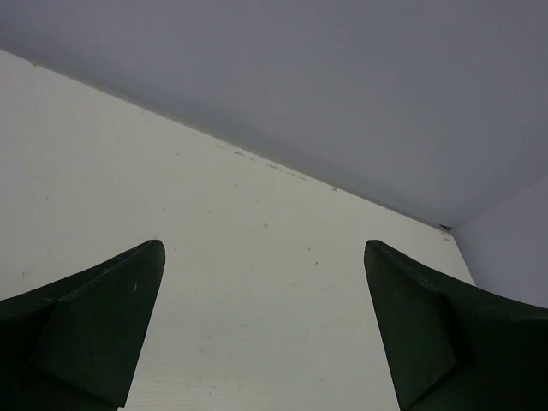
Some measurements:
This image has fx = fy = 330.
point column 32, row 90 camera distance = 45 centimetres.
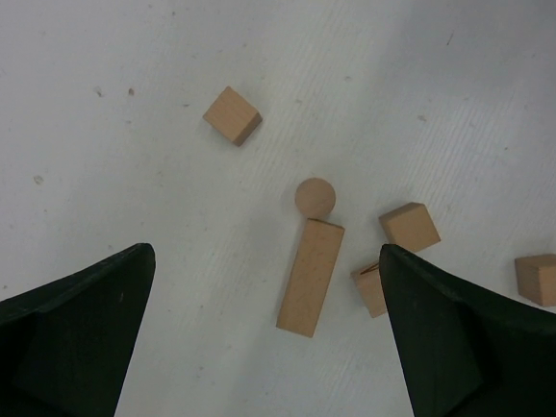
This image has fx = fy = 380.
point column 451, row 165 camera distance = 30 centimetres.
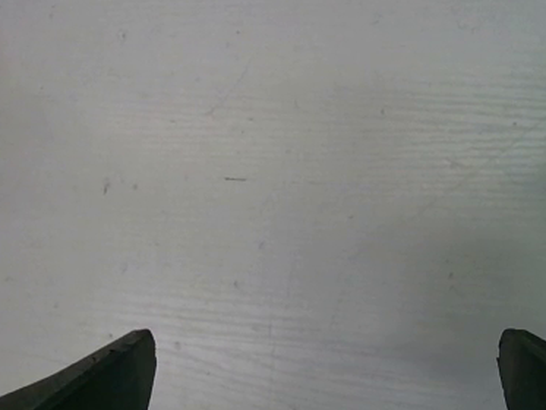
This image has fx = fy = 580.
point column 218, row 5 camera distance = 24 centimetres.
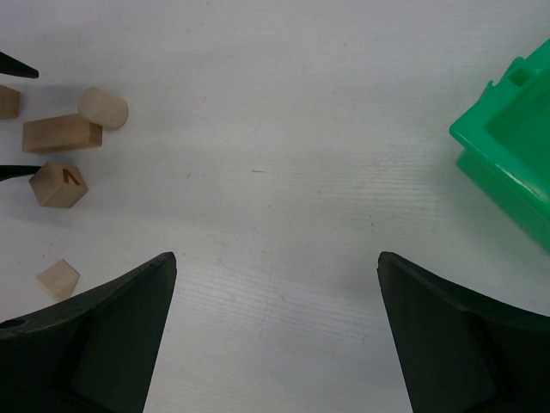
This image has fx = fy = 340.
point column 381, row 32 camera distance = 24 centimetres.
